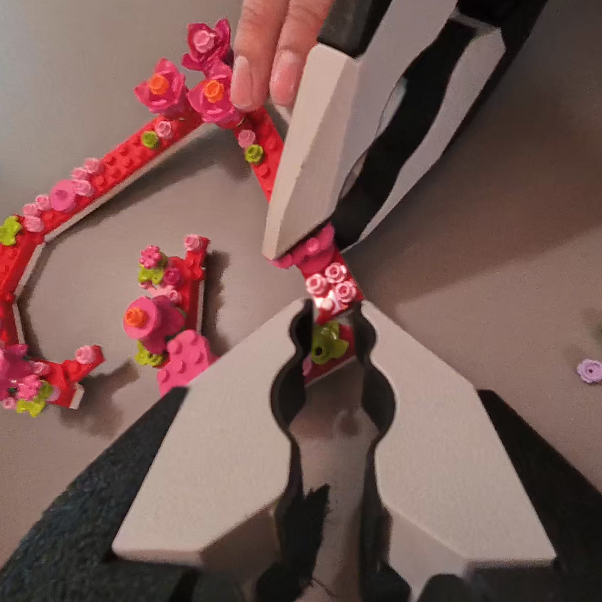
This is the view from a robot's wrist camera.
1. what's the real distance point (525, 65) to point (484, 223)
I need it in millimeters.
Roughly 74 millimeters
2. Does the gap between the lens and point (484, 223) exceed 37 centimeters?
No
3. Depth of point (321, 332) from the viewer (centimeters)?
Roughly 14.7 centimeters
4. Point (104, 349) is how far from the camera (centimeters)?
Roughly 20.2 centimeters
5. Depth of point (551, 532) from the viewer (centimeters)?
Roughly 6.0 centimeters
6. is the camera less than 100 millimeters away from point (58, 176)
No
